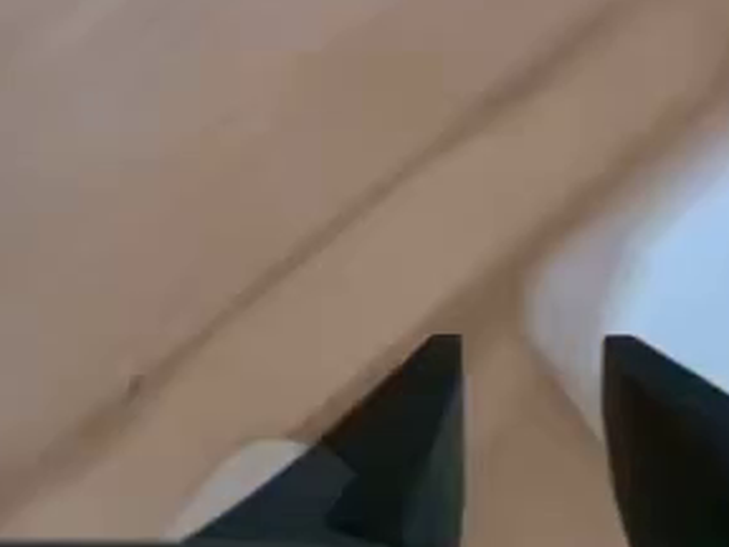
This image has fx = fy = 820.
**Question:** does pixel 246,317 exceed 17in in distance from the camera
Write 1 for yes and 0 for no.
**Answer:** 0

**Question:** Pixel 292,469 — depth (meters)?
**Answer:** 0.070m.

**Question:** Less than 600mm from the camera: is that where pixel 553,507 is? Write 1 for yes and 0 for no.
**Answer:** 1

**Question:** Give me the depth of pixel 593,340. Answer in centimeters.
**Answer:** 32.5cm.

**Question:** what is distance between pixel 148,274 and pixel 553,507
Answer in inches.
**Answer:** 7.1in.

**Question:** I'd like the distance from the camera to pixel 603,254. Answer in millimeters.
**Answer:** 322mm.

